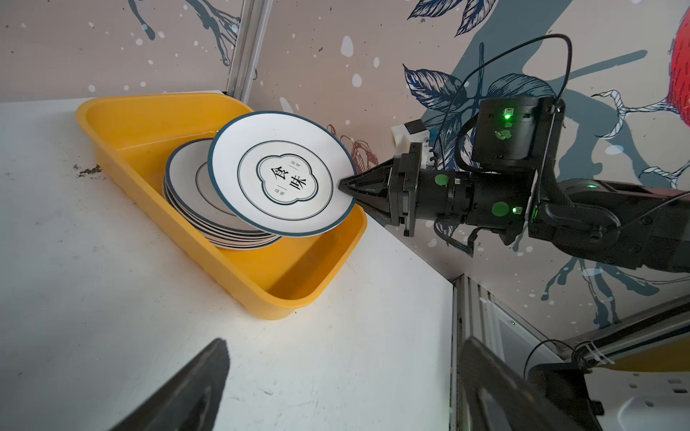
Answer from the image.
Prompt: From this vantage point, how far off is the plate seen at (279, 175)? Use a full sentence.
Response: From where the picture was taken, the plate seen at (279, 175) is about 303 mm away.

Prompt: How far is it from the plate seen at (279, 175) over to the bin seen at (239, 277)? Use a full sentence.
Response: The straight-line distance between the plate seen at (279, 175) and the bin seen at (239, 277) is 123 mm.

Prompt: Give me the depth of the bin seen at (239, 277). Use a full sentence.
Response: The distance from the camera to the bin seen at (239, 277) is 240 mm.

